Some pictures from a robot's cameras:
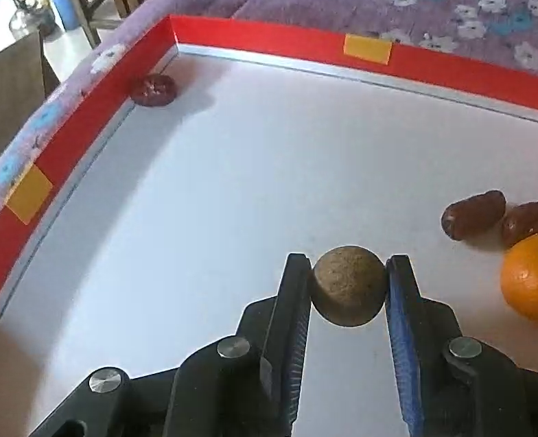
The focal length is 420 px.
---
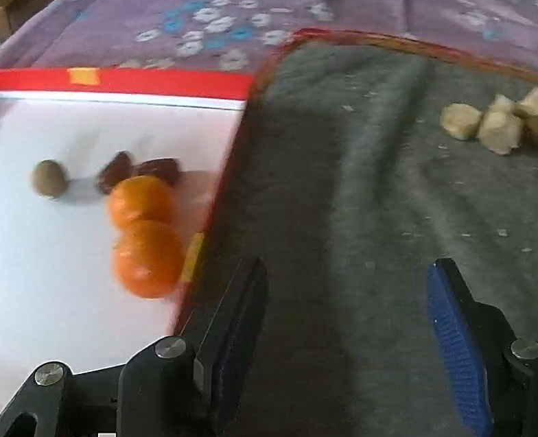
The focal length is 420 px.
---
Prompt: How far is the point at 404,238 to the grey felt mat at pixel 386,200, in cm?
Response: 2.6 cm

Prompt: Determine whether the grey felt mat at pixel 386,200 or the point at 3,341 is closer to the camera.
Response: the point at 3,341

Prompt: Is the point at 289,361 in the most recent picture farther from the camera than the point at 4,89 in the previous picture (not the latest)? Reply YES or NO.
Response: NO

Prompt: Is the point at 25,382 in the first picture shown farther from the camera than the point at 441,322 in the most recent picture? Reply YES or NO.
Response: YES

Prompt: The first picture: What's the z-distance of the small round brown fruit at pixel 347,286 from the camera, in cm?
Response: 10.6 cm

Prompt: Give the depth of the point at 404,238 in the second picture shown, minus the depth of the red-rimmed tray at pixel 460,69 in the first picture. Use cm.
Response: 3.2 cm

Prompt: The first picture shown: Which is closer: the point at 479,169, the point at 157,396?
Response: the point at 157,396

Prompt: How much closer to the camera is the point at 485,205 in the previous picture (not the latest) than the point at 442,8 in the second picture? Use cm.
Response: 21.5 cm

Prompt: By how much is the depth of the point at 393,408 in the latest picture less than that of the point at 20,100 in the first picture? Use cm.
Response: 48.3 cm

